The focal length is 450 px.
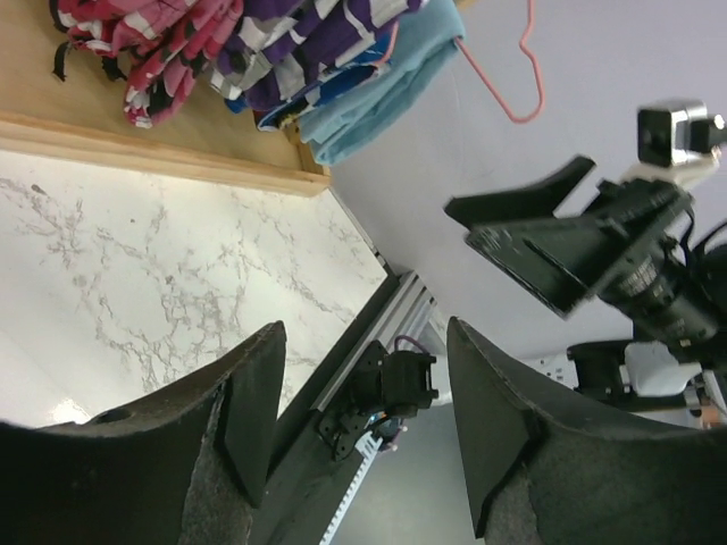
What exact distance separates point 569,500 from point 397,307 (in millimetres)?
788

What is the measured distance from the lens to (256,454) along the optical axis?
110mm

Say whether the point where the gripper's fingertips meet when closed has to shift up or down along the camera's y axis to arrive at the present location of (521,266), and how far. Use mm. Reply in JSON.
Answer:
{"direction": "up", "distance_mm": 24}

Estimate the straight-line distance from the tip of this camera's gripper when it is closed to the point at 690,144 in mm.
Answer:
271

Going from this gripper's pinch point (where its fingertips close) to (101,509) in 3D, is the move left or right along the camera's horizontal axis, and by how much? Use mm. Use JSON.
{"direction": "left", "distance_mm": 31}

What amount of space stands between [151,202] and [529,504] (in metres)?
0.587

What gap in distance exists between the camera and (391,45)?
430 mm

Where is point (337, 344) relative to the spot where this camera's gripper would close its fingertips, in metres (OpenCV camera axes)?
(-0.050, 0.094, 0.565)

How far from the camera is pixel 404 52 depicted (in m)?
0.483

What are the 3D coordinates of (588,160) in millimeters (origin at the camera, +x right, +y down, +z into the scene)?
(171, -89, 345)

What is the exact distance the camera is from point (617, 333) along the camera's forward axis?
800 millimetres

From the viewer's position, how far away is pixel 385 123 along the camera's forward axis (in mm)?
582

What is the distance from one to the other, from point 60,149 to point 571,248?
51.9 centimetres

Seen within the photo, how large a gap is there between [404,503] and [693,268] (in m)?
0.569

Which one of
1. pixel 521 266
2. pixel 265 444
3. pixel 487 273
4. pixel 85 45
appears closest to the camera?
pixel 265 444

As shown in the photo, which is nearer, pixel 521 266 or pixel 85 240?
pixel 521 266

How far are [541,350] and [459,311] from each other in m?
0.180

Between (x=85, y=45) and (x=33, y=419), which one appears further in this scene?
(x=85, y=45)

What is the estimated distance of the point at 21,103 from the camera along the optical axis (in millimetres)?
477

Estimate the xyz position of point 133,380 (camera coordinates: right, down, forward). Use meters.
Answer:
(-0.257, 0.116, 0.480)

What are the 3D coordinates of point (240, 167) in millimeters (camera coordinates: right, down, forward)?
(-181, -149, 619)

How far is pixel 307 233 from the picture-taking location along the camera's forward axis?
2.429ft

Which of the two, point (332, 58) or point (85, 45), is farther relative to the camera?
point (85, 45)

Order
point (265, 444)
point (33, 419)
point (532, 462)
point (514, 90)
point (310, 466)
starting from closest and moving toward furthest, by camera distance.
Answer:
point (532, 462), point (265, 444), point (33, 419), point (310, 466), point (514, 90)

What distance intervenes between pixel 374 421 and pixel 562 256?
0.506 metres

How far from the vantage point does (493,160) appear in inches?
28.58

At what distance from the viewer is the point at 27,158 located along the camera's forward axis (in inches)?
18.61
